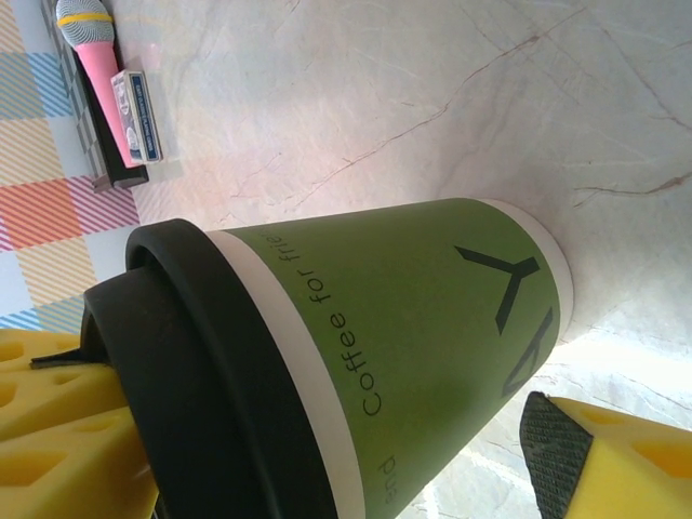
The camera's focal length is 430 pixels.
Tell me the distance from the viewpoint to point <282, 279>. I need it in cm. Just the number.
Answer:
7.6
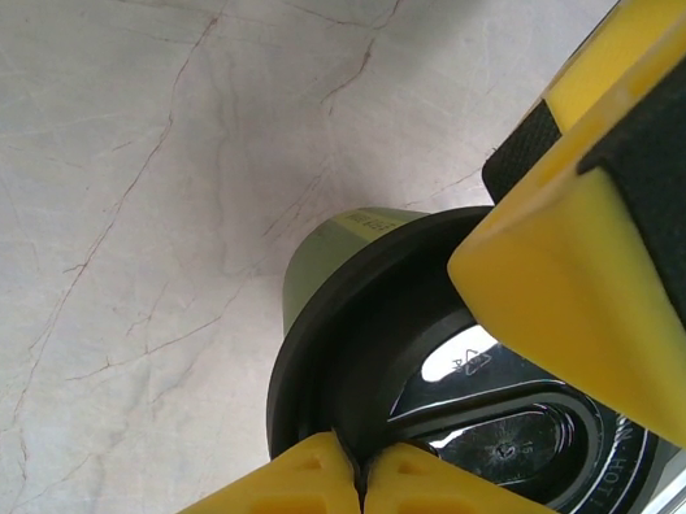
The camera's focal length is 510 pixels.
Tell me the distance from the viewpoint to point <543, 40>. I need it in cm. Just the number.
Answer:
20.0
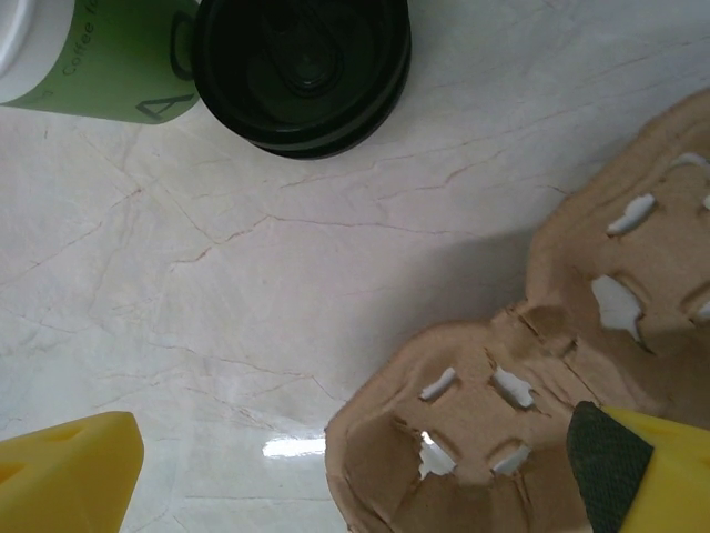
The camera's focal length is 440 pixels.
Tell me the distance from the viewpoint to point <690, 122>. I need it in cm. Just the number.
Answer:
13.6
